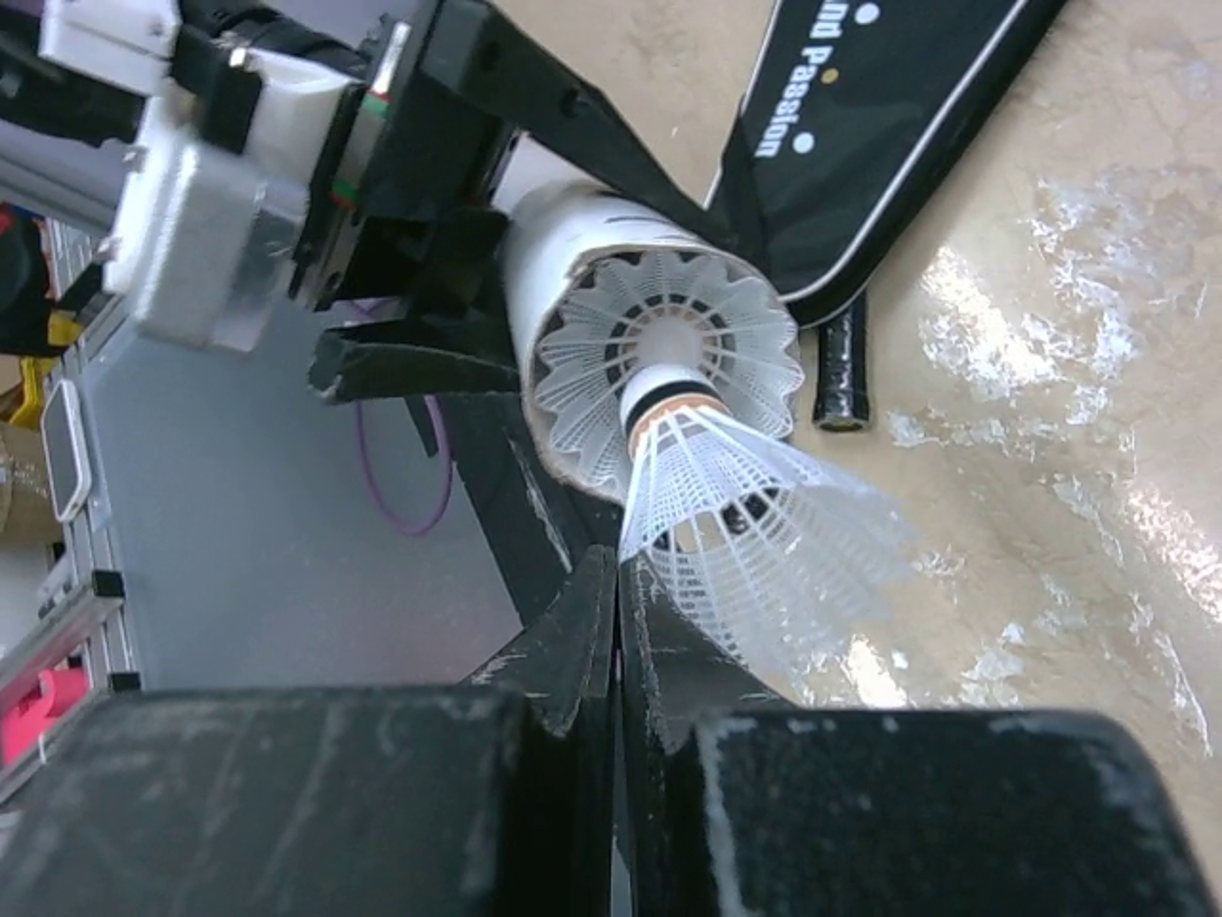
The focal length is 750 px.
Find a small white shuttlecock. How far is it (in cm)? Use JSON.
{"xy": [694, 310], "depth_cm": 17.4}
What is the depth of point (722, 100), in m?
0.485
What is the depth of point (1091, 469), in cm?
34.6
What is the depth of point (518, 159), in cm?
28.0
